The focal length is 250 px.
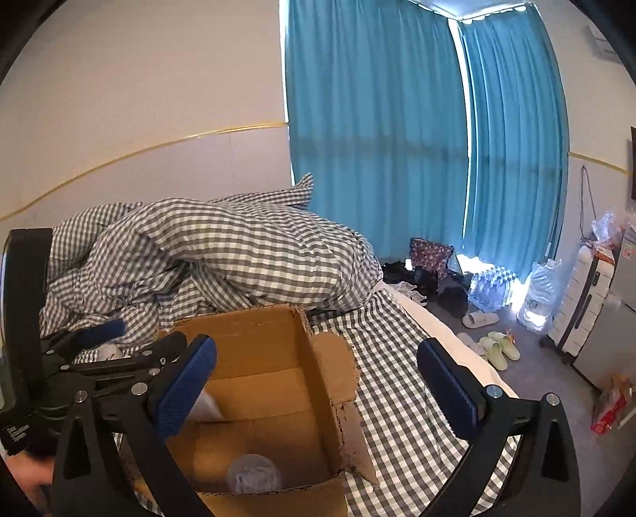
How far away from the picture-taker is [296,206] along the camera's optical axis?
97.0cm

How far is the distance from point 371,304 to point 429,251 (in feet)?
4.992

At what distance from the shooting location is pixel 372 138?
1.445 metres

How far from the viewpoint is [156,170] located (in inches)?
42.70

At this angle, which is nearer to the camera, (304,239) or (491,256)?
(304,239)

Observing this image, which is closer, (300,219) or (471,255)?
(300,219)

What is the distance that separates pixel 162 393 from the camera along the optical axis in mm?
62

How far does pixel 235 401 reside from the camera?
37.6 cm

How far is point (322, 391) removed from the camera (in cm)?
26.1

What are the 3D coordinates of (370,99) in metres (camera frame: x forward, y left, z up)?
(1.320, -0.347, 1.100)

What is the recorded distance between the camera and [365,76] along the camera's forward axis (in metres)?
1.241

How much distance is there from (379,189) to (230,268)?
1.464 m

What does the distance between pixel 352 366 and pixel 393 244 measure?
67.91 inches

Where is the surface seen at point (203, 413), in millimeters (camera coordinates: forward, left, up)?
(327, 191, -245)

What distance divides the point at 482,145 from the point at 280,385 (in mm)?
2261

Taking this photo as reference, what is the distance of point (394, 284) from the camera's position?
5.635 ft

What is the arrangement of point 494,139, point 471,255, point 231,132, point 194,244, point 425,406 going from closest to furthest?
1. point 425,406
2. point 194,244
3. point 231,132
4. point 494,139
5. point 471,255

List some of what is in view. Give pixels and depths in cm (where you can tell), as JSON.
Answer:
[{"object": "clear disc", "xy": [252, 475]}, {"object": "sheet", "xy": [397, 397], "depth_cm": 35.8}]
